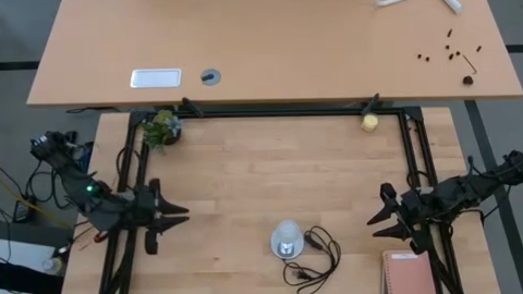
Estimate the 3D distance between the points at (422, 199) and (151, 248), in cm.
65.3
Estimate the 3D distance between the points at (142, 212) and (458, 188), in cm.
71.6
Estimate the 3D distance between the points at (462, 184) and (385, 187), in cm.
17.7
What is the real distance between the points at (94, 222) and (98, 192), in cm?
10.4
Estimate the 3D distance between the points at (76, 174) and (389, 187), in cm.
77.0
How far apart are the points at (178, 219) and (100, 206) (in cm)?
18.2
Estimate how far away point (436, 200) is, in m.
0.809
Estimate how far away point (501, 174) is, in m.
0.875
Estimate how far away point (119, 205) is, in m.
0.826
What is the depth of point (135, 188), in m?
0.808
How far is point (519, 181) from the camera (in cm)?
94.4
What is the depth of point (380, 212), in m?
0.868
